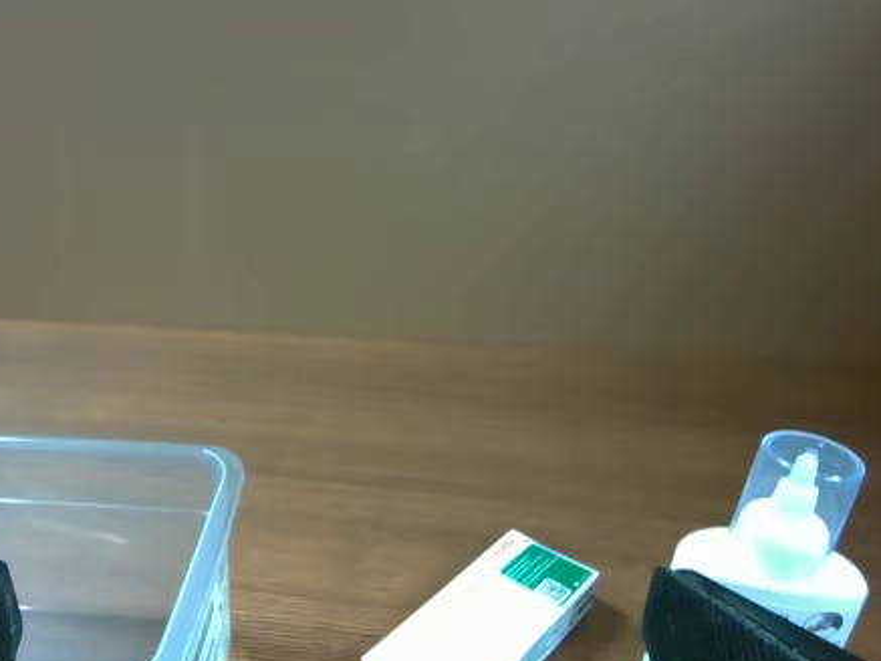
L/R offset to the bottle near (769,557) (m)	right by 0.144
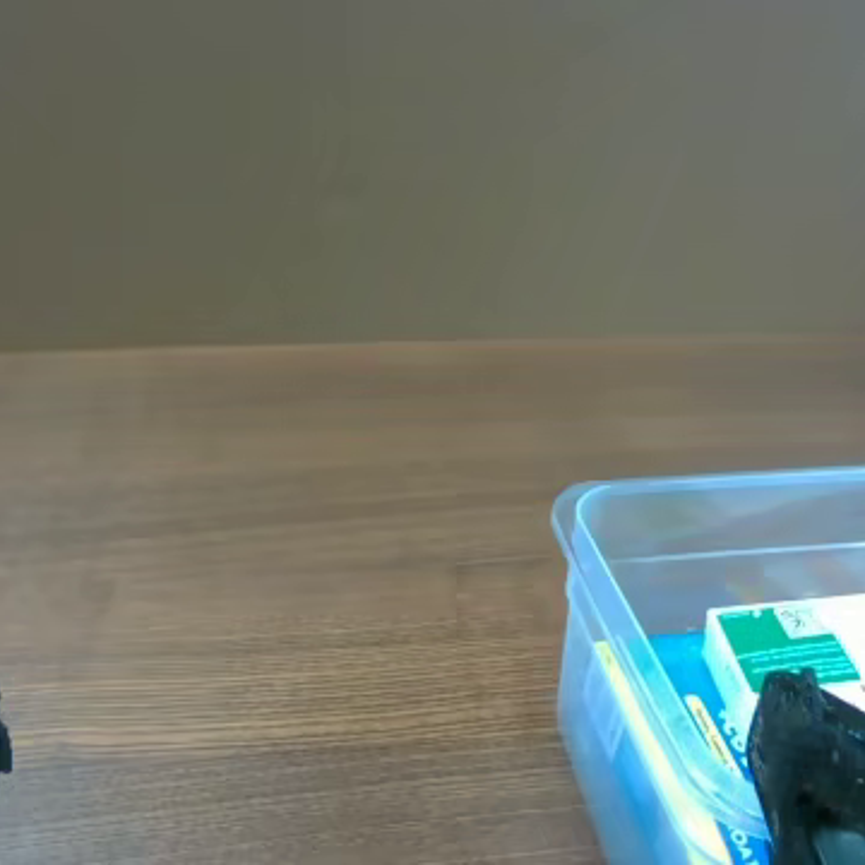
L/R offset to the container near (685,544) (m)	right by 0.114
